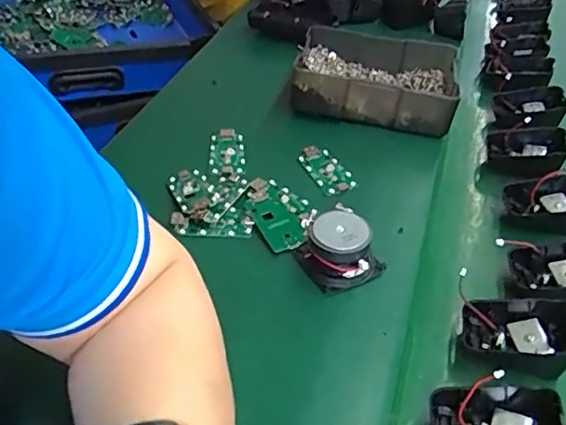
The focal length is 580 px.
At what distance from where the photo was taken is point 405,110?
0.552m

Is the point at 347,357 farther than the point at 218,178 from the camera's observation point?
No

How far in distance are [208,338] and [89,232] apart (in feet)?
0.267

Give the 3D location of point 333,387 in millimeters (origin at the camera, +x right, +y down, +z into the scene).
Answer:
(31, 108, 358)

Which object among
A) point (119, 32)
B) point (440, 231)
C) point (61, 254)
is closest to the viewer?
point (61, 254)

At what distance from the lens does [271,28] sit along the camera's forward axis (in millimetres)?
731

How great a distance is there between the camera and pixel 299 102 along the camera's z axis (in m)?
0.573

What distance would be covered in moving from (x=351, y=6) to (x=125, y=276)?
1.970ft

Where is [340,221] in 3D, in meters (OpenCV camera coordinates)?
(0.041, 0.007, 0.417)

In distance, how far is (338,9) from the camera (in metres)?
0.735

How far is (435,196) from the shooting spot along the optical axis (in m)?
0.506

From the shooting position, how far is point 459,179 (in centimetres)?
53.5

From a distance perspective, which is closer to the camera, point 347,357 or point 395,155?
point 347,357

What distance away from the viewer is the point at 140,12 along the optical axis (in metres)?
1.122

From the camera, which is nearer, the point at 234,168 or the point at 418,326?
the point at 418,326

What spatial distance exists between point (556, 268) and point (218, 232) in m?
0.255

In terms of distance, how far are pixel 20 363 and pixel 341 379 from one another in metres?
0.185

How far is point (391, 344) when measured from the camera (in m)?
0.381

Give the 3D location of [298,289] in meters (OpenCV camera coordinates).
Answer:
(0.011, 0.055, 0.416)

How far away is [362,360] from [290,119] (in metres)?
0.281

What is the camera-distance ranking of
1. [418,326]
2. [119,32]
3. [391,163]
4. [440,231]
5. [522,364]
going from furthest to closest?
[119,32]
[391,163]
[440,231]
[418,326]
[522,364]

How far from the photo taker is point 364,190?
493mm

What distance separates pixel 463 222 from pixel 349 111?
16.2 cm
